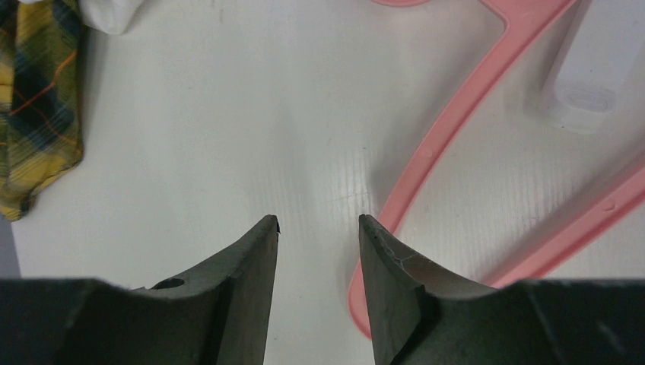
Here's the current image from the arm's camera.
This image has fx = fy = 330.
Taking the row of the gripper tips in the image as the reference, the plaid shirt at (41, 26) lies above it.
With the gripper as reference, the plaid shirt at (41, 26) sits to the left.
